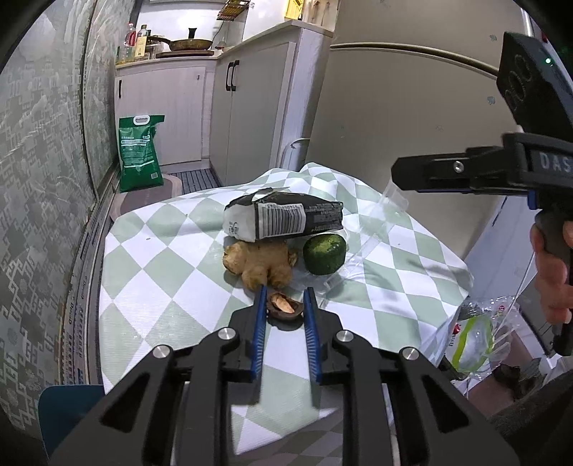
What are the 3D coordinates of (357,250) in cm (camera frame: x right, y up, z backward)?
(6.2, -1.1, -17.8)

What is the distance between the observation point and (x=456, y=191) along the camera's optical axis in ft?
0.267

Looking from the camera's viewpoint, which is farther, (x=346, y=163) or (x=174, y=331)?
(x=346, y=163)

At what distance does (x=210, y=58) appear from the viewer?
86.4 centimetres

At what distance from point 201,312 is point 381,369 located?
0.306 ft

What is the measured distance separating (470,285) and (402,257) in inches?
3.08

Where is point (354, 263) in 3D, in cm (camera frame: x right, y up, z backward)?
(5.4, -2.0, -16.6)

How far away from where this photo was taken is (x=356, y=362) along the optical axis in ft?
0.207

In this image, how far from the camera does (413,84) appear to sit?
22.0 cm

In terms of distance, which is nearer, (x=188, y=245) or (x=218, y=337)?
(x=218, y=337)

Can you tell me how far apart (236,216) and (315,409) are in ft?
0.355

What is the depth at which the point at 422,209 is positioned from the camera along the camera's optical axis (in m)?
0.277

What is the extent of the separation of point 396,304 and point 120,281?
17.3 cm

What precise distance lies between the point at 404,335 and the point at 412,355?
0.048 metres

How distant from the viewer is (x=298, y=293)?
0.135 meters

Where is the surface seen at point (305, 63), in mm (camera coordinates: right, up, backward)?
(48, 396, -386)

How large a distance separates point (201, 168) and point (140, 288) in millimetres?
1354

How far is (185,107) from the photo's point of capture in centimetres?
99.8

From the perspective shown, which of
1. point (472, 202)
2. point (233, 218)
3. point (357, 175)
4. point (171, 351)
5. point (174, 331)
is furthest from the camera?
point (357, 175)

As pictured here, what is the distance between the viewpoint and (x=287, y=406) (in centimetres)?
7.2

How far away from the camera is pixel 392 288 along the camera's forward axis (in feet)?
0.468

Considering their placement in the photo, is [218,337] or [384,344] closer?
[218,337]

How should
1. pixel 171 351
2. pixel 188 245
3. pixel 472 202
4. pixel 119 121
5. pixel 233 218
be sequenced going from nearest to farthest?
pixel 171 351 → pixel 233 218 → pixel 188 245 → pixel 472 202 → pixel 119 121
